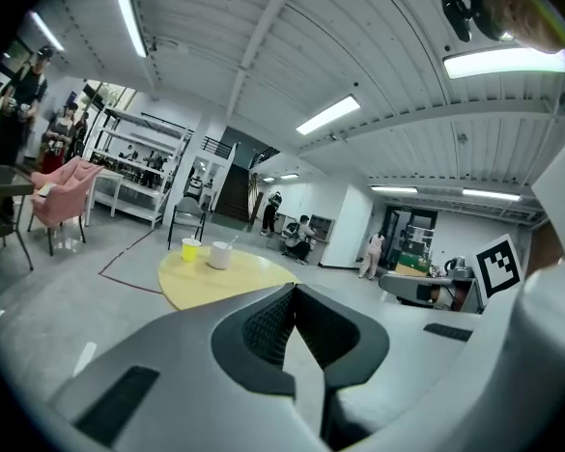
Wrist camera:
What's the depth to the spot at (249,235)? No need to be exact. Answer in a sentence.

The depth is 4.0 m.

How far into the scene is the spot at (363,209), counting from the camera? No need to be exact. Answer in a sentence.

It's about 4.2 m away.

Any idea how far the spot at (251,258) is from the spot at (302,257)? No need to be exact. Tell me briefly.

~3.1 m

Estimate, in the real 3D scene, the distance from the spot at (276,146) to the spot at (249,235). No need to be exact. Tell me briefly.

Estimated: 2.5 m.

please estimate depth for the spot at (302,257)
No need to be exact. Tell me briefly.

3.8 m, roughly.

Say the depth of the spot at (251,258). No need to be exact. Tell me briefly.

Looks like 0.9 m.

